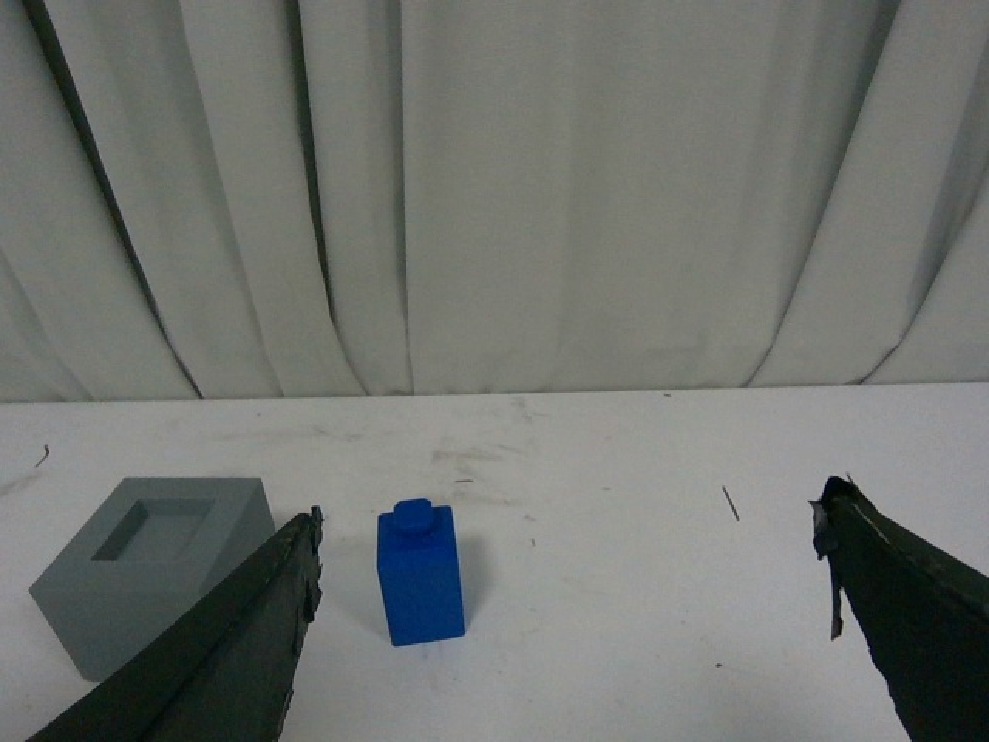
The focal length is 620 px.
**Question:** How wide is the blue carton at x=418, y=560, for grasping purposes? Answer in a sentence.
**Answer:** That'd be about 4.3 centimeters.

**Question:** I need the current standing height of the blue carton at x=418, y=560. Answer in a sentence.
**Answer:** Its top is 8.7 centimeters up.

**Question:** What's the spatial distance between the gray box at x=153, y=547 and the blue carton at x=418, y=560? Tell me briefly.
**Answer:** roughly 15.8 centimeters

